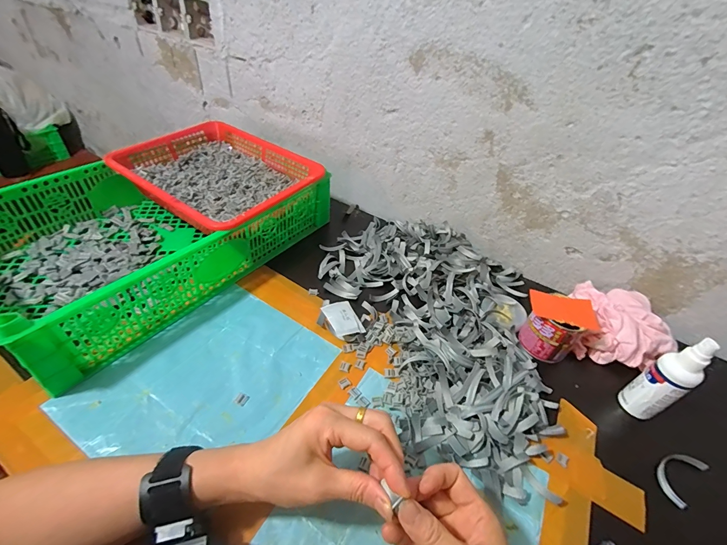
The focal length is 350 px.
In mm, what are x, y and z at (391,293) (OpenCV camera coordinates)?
(43, 33, 533)

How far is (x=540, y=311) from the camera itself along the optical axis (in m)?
0.44

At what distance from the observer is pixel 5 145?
1009 millimetres

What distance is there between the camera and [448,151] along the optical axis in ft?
1.86

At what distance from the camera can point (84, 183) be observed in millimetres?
551

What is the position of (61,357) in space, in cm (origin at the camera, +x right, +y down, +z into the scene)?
(-31.2, 8.8, 35.9)

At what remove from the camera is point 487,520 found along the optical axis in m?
0.26

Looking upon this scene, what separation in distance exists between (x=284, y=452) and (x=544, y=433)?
0.29 metres

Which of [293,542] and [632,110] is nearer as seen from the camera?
[293,542]

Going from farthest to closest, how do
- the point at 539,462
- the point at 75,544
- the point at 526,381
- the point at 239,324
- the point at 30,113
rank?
1. the point at 30,113
2. the point at 239,324
3. the point at 526,381
4. the point at 539,462
5. the point at 75,544

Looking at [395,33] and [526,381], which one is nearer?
[526,381]

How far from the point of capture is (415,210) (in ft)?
2.14

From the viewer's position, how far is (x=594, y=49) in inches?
15.98

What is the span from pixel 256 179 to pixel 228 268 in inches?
7.65

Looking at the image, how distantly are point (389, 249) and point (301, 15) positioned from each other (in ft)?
1.35

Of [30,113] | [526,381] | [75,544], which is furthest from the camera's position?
[30,113]

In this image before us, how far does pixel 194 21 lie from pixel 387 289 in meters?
0.69

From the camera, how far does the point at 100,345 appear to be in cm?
39.4

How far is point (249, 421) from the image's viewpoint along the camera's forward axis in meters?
0.37

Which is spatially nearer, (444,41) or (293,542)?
(293,542)

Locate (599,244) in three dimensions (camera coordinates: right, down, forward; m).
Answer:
(0.353, -0.042, 0.518)

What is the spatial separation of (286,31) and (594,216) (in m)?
0.58

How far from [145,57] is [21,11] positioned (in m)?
0.55
